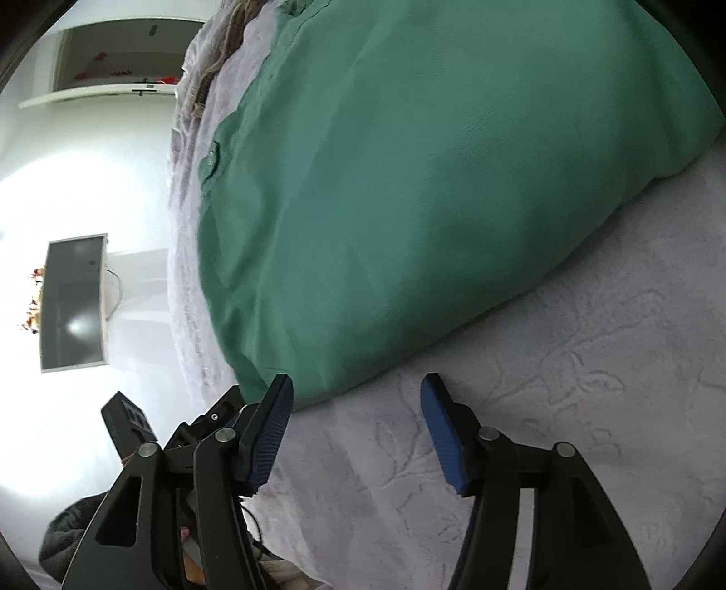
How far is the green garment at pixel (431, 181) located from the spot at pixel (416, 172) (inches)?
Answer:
0.3 in
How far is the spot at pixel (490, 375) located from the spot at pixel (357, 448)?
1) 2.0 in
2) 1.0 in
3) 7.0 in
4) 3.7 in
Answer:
4)
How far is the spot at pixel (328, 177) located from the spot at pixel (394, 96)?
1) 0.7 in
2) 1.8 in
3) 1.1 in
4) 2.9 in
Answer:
2)
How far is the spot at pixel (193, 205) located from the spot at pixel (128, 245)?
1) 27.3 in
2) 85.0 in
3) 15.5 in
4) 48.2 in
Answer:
4)
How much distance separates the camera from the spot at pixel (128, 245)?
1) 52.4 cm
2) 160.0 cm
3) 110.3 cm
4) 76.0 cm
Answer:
3)
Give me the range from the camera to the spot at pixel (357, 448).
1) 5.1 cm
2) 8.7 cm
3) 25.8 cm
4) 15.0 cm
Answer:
4)
